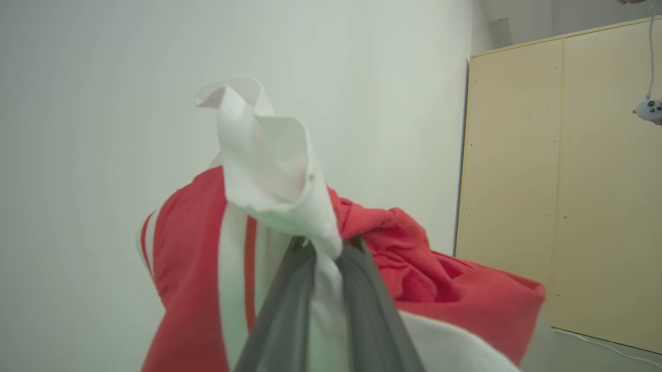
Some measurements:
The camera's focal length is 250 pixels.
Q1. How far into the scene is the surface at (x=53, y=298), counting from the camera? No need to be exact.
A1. around 29 cm

